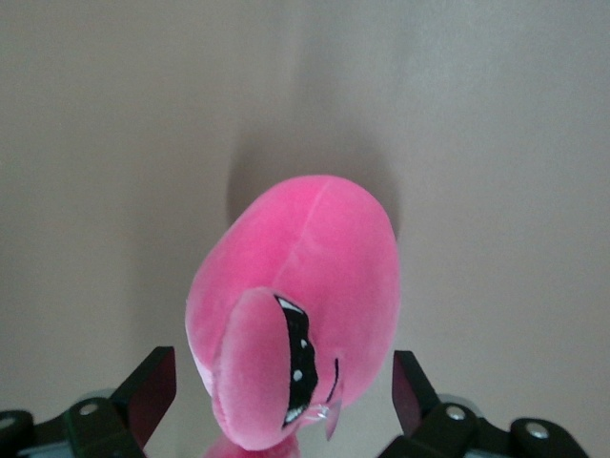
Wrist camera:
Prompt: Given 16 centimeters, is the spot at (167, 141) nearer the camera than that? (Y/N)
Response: N

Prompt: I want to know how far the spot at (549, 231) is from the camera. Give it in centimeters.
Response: around 28.5 centimeters

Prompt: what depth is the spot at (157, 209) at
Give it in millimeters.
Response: around 343 millimeters

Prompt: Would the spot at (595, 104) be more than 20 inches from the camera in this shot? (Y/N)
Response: N

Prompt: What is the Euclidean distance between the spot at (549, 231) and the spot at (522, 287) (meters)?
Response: around 0.050 meters

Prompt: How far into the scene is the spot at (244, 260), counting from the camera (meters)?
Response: around 0.197 meters

